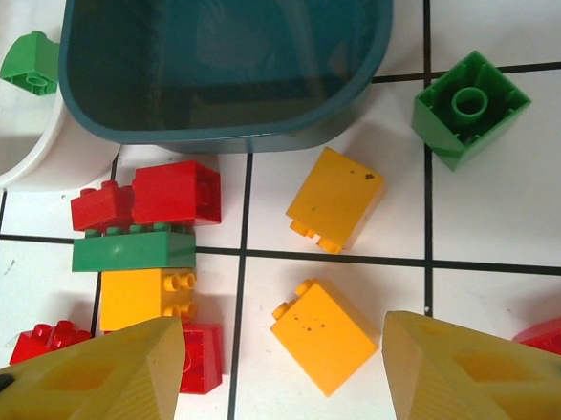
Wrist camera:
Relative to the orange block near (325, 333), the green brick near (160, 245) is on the left in the image.
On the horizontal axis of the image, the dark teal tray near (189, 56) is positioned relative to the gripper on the left.
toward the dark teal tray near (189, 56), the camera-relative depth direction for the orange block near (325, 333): farther
